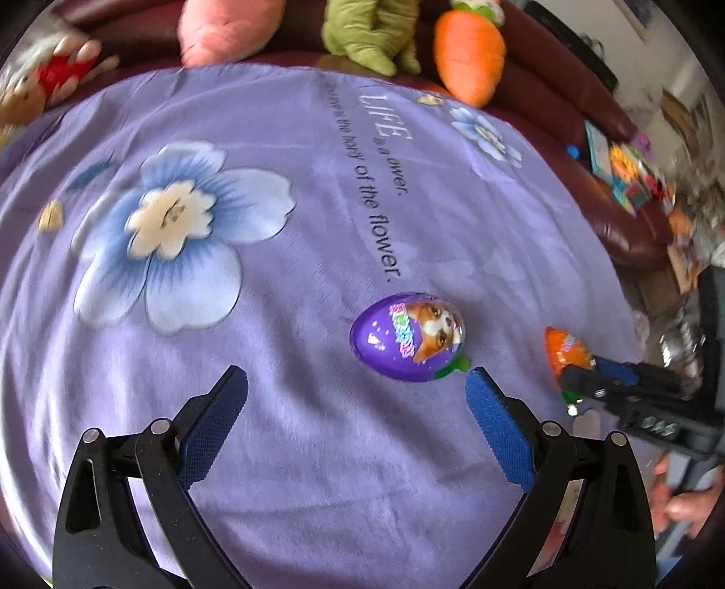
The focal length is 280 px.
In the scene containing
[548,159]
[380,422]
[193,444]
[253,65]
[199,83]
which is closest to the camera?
[193,444]

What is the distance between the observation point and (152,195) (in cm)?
15.4

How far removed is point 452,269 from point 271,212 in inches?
5.17

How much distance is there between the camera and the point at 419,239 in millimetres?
194

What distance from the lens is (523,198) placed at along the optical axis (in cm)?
26.4

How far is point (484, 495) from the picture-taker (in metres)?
0.121

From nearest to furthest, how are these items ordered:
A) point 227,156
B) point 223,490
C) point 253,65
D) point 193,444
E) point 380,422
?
point 193,444
point 223,490
point 380,422
point 227,156
point 253,65

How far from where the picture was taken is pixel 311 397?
130mm

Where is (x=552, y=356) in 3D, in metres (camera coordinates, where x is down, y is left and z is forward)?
(0.047, -0.149, 0.167)

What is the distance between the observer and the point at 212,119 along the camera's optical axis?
0.204 meters

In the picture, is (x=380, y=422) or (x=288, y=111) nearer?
(x=380, y=422)

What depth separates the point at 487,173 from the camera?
0.886 feet

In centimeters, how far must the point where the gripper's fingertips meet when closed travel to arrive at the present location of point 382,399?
2.7

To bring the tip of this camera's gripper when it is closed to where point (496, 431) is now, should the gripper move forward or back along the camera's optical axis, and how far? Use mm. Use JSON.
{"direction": "back", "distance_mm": 52}

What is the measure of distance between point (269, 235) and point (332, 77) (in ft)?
0.917

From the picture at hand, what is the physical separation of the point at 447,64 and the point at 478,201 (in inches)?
25.97

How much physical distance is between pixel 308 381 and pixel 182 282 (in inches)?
3.56

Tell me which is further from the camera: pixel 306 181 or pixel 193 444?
pixel 306 181

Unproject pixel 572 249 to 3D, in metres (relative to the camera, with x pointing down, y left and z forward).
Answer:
(-0.053, -0.259, 0.254)

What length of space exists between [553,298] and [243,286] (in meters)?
0.259

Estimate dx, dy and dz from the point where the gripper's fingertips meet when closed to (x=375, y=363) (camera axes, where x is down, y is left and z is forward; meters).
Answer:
(0.001, -0.011, 0.010)

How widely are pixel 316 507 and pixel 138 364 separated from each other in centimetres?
11.6

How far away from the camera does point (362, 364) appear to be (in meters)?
0.145

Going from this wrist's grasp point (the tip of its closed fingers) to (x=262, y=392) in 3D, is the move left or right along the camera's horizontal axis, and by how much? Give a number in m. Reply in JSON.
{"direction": "left", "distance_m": 0.044}

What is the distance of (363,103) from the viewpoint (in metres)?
0.275

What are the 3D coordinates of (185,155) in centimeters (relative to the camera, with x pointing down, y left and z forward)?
(-11.4, 13.9, 17.7)
